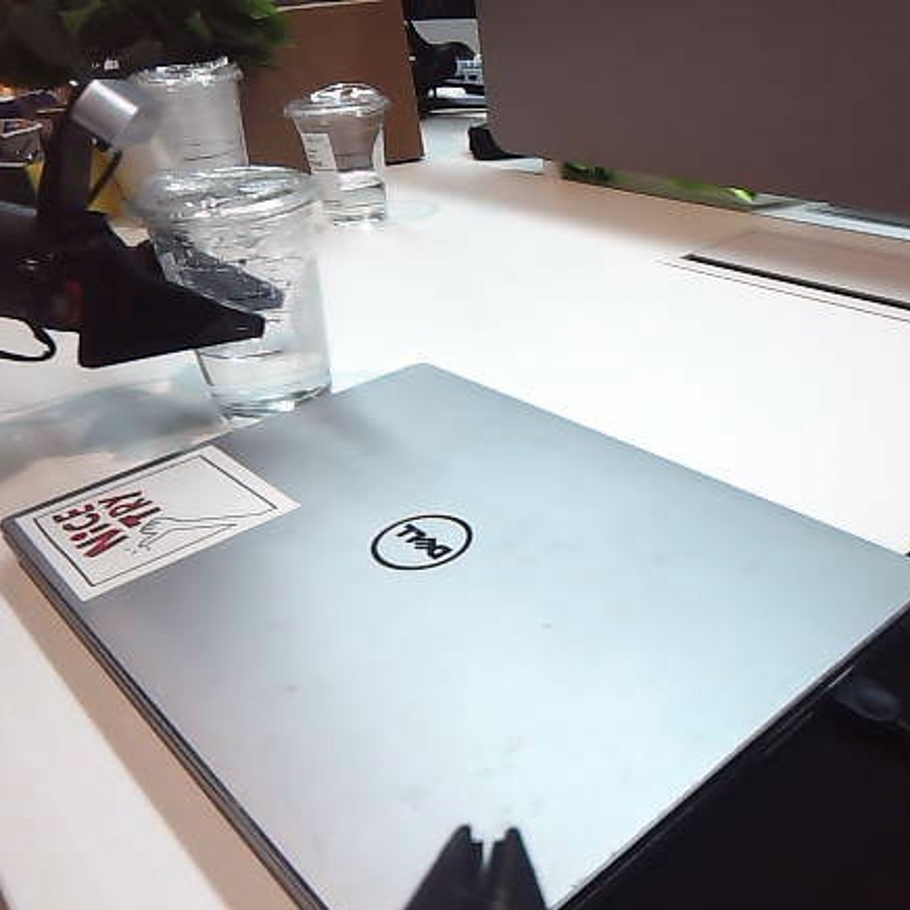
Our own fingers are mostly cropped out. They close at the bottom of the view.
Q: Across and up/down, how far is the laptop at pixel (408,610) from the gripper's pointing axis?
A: 5.7cm to the left, 13.0cm down
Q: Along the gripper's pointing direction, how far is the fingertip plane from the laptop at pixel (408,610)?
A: 20.5cm
